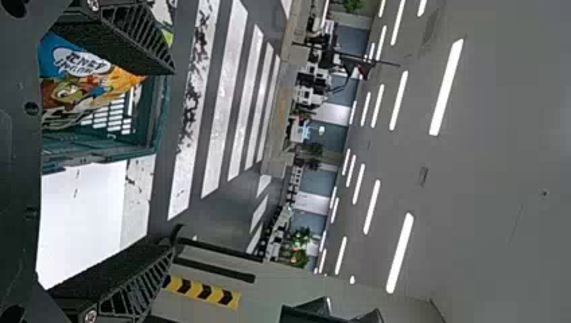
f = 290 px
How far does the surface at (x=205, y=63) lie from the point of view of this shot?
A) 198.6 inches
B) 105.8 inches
B) 105.8 inches
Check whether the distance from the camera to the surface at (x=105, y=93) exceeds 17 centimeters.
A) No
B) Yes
B) Yes
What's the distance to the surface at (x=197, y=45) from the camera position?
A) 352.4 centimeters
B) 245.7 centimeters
B) 245.7 centimeters
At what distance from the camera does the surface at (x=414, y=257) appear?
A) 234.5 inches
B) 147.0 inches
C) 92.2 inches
B) 147.0 inches
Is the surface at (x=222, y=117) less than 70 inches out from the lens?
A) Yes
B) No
B) No
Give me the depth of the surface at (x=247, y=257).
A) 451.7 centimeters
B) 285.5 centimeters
B) 285.5 centimeters
